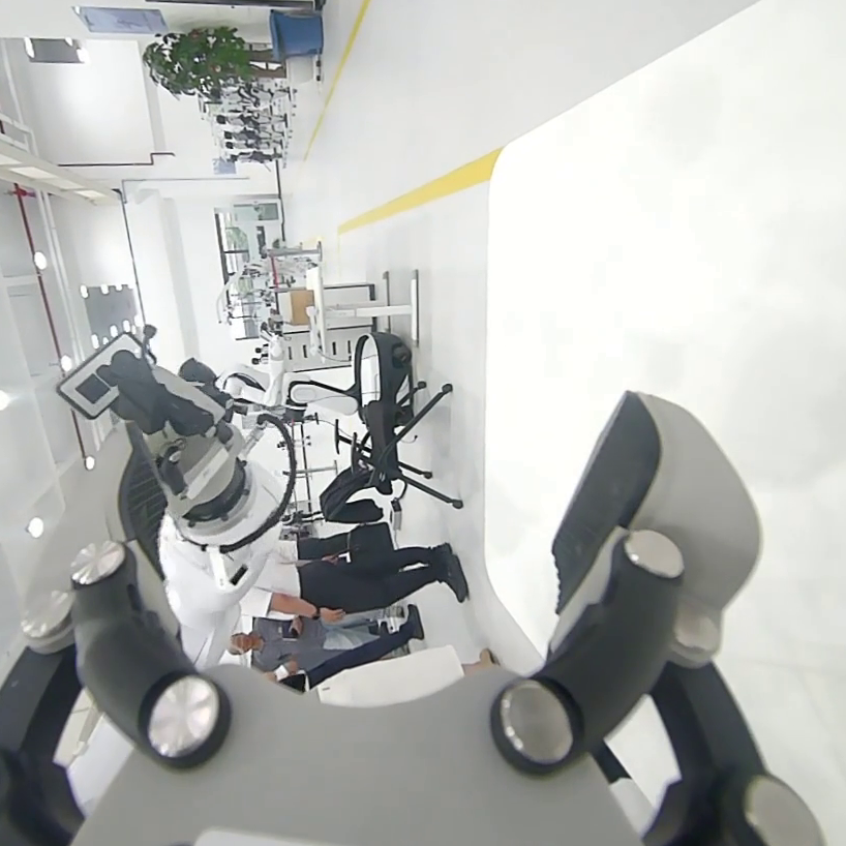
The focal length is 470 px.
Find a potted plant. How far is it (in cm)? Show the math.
Position in the image: (198, 61)
Edges: (154, 80), (247, 43)
Apparent size = sqrt((247 - 154)^2 + (80 - 43)^2) = 100 px
Actual size ≈ 104.1 cm
Distance from the camera = focal length * actual size / apparent size = 470 * 104.1 / 100 = 489.3 cm
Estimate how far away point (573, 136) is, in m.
0.408
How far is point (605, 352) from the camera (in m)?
0.394
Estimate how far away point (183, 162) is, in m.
6.554
